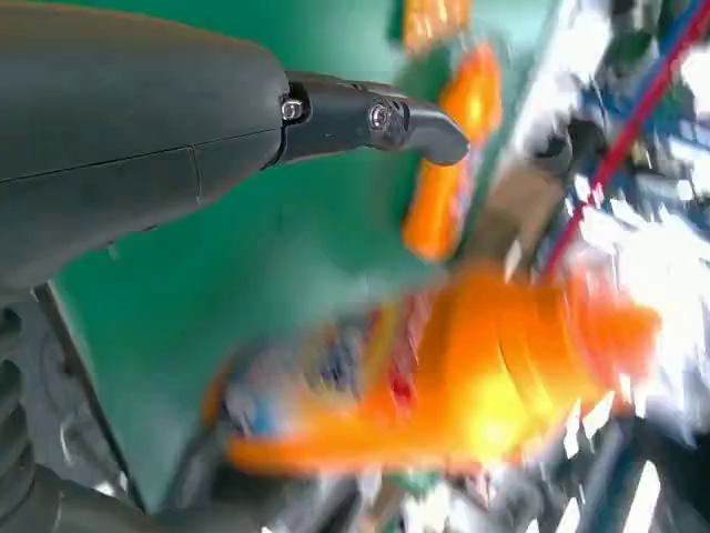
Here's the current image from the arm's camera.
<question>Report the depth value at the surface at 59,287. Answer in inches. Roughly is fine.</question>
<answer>11 inches</answer>
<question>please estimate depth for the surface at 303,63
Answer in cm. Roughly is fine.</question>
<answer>35 centimetres</answer>
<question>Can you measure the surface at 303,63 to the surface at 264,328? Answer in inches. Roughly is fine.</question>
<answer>11 inches</answer>
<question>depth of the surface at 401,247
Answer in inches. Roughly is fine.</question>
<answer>29 inches</answer>
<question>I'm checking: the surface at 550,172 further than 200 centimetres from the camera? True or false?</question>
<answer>false</answer>
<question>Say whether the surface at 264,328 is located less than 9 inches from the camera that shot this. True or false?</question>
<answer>false</answer>
